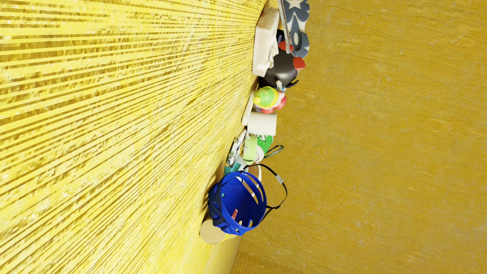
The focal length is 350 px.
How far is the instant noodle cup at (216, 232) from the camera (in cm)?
96.5
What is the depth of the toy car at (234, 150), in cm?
105.0
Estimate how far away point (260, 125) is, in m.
1.199
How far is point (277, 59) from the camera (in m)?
1.337
